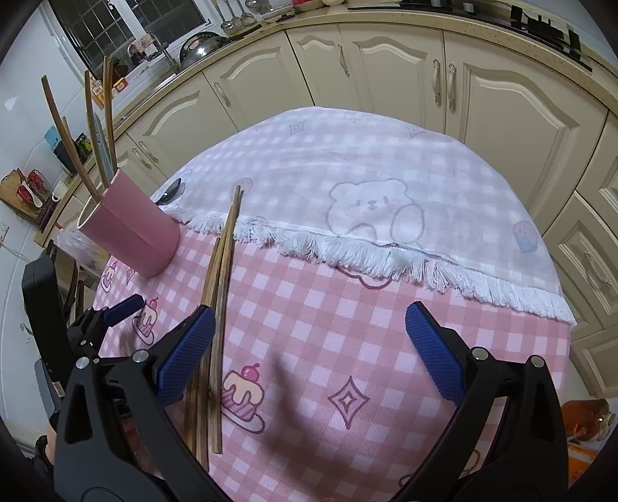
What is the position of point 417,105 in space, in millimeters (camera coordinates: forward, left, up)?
(594, -323, 403)

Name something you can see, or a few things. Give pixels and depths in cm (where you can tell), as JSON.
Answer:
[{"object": "white fringed towel", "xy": [367, 185], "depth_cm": 19.8}, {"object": "counter", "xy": [399, 19]}]

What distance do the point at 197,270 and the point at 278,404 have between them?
0.481ft

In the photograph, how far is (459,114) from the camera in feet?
1.565

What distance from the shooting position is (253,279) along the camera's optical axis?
0.619ft

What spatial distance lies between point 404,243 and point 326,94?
1085 mm

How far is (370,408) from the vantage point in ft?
0.373

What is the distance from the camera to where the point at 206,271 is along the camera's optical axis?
21.0 cm

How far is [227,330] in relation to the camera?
0.561ft

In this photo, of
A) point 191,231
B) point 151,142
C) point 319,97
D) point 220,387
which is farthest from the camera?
point 319,97

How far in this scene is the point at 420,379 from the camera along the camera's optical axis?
114mm

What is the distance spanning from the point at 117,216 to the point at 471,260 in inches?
11.71

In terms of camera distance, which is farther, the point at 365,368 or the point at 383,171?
the point at 383,171

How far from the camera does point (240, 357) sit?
0.156 metres

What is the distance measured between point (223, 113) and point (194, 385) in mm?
1121

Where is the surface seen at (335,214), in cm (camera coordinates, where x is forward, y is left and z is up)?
(19.3, -1.9, 1.9)

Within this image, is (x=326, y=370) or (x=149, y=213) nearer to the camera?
(x=326, y=370)

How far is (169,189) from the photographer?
1.006 feet
